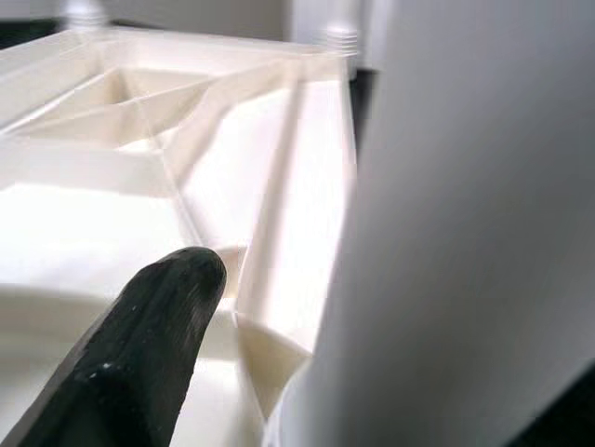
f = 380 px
### I want to know how far point (201, 295) is from the camera. (Unit: cm) Round it. Reply in plain English.
8 cm, roughly.

### Please determine how far apart point (327, 47) and point (421, 190) are. (Unit: cm) Round it. Reply in plain English.
I'd say 39 cm.

### What is the true 3D distance from point (201, 295) to point (556, 56), in cm? Round it. Reply in plain English.
Best guess: 7 cm.

### depth check: point (419, 225) vs point (327, 47), which is farther
Reply in plain English.
It would be point (327, 47).

### Which is further off, point (81, 41) or point (421, 190)? Reply in plain English.
Probably point (81, 41).

### Give the depth of point (429, 366) relative to the camera. (Unit: cm) Round it. Reply in plain English.
I'd estimate 6 cm.

